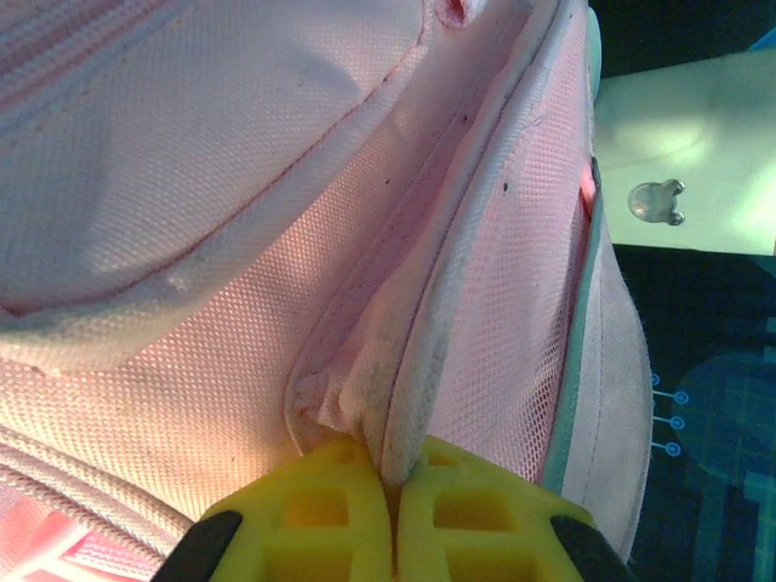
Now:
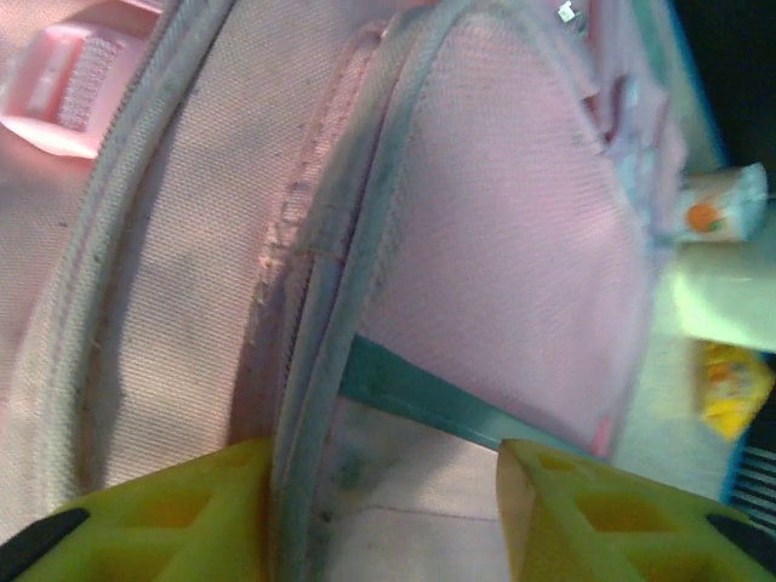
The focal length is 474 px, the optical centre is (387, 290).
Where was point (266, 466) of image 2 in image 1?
on the gripper
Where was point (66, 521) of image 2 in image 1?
on the gripper
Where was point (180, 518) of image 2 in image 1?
on the gripper
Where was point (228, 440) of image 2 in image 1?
moved
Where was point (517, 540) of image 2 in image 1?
on the gripper
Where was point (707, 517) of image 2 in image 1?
on the gripper
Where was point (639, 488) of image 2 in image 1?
on the gripper
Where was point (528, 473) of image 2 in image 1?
on the gripper
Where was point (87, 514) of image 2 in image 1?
on the gripper
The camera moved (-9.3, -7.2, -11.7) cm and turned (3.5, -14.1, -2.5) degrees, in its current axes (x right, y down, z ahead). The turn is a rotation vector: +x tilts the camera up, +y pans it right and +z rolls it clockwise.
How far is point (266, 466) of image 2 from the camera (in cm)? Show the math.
Match in image 1: it moves with the camera, so can't triangulate
Estimated depth: about 7.9 cm
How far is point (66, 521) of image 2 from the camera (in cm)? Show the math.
Match in image 1: it moves with the camera, so can't triangulate
Estimated depth: about 6.1 cm
